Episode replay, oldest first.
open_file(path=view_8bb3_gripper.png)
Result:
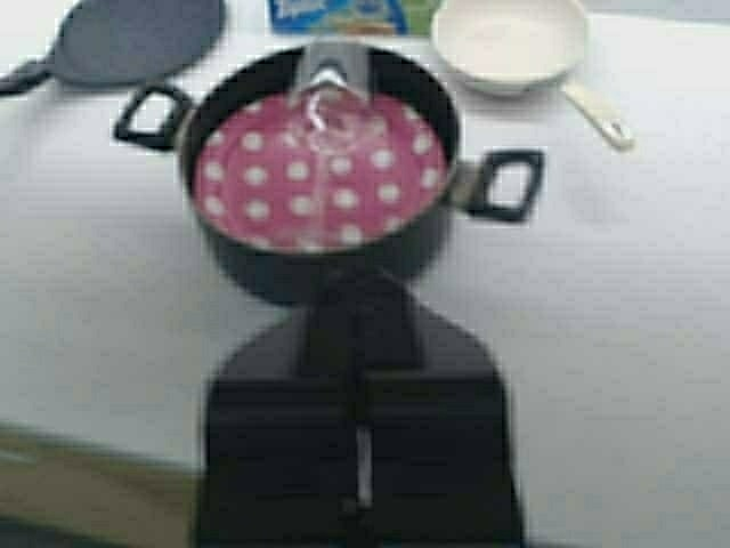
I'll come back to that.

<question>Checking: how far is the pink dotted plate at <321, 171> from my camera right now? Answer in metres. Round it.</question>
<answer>0.62 meters</answer>
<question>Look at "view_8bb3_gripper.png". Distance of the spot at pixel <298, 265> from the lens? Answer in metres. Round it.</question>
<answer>0.55 meters</answer>
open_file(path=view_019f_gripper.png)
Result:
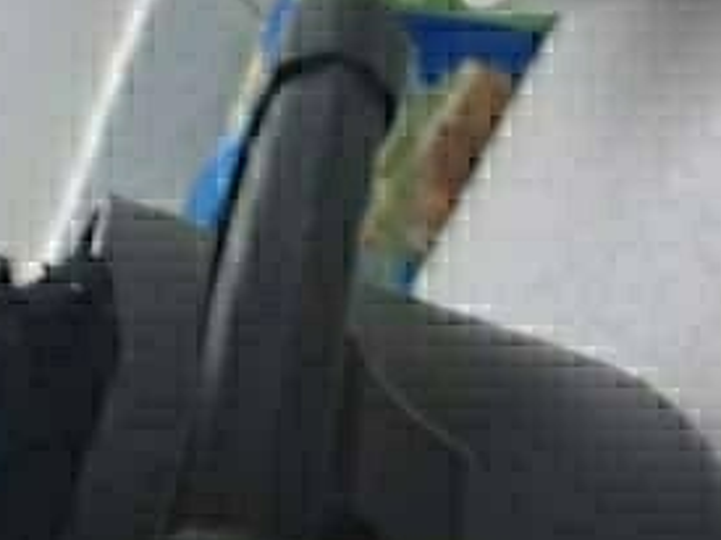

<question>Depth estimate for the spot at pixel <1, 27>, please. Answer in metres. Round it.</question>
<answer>0.53 meters</answer>
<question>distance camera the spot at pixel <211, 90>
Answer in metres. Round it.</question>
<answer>0.53 meters</answer>
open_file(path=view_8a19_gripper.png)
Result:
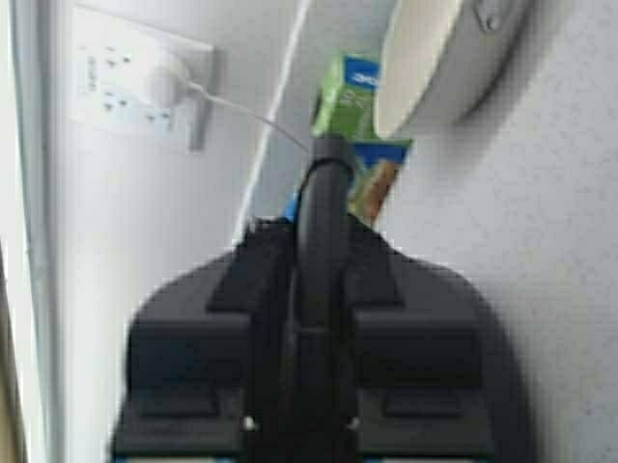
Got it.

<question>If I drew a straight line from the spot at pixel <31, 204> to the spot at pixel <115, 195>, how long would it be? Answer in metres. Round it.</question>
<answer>0.09 meters</answer>
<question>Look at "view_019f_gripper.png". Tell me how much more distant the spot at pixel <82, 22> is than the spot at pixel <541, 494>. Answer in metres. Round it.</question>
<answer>0.32 meters</answer>
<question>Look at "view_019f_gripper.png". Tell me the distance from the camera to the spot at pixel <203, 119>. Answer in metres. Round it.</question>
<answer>0.54 meters</answer>
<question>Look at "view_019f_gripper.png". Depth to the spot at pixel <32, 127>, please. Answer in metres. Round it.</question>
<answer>0.56 meters</answer>
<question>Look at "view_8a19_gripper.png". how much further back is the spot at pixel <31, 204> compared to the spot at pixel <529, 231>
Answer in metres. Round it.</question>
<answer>0.41 meters</answer>
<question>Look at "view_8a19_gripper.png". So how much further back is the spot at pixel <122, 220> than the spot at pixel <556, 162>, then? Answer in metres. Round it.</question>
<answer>0.43 meters</answer>
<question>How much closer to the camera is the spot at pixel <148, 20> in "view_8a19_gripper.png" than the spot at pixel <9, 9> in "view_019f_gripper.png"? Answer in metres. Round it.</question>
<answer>0.08 meters</answer>
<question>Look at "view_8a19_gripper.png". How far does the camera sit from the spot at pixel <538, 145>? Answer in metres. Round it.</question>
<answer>0.20 meters</answer>
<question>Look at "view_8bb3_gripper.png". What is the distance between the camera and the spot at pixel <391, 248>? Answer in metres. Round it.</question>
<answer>0.56 meters</answer>
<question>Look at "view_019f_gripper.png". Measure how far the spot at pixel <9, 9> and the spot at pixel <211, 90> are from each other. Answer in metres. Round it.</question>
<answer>0.07 meters</answer>
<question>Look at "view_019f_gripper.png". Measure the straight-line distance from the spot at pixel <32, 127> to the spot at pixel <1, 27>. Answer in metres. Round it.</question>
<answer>0.04 meters</answer>
